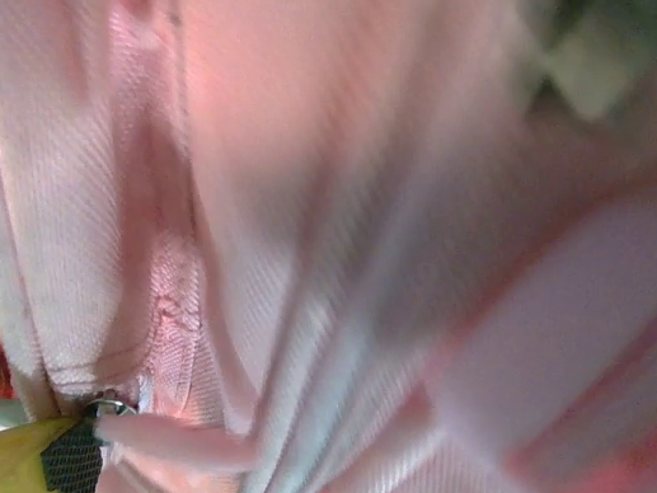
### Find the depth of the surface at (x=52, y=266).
88 mm from the camera.

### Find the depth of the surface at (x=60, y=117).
77 mm from the camera.

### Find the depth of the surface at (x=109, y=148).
81 mm from the camera.

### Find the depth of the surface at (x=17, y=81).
73 mm from the camera.

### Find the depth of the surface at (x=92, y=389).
102 mm from the camera.

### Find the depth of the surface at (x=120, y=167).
84 mm from the camera.

